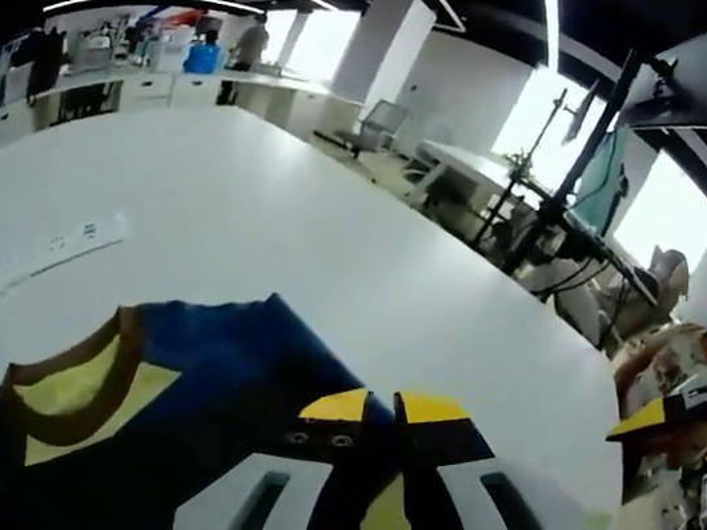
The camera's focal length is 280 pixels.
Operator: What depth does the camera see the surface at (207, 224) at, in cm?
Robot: Around 26.9cm
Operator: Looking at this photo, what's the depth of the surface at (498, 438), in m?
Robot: Around 0.174m
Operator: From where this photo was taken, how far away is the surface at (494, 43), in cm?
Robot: Around 312.9cm
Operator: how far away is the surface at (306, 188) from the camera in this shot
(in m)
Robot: Around 0.419m
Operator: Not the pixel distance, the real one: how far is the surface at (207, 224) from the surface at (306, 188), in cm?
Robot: Around 18.7cm
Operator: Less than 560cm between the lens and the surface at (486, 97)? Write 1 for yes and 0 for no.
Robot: 1
